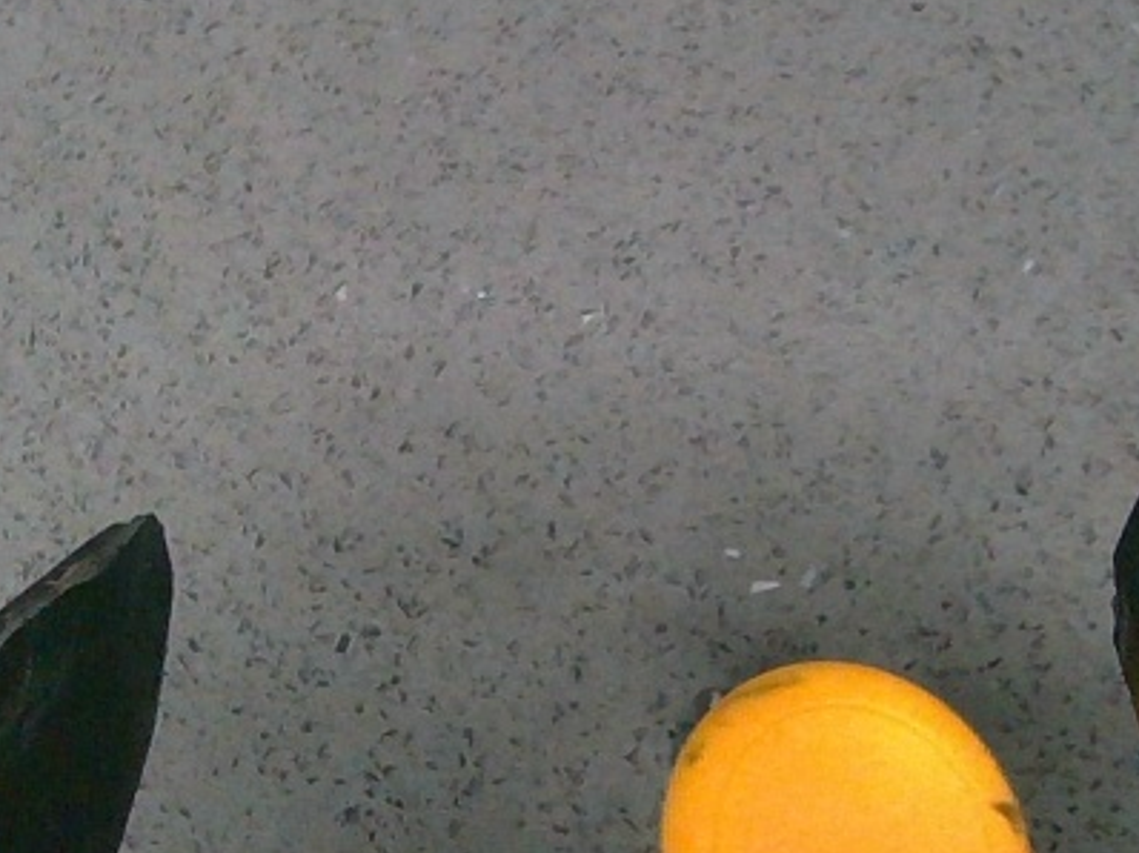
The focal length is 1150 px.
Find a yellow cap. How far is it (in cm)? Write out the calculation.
Position in the image: (848, 822)
Edge pixels: (662, 817), (1023, 817)
Span in the image = 1023 - 662 = 361 px
Physical span ≈ 3.7 cm
Distance = focal length × physical span / span in the image = 1150 × 3.7 / 361 = 11.8 cm
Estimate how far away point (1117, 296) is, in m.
0.225
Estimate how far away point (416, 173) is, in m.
0.247
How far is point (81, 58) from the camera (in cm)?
26.8
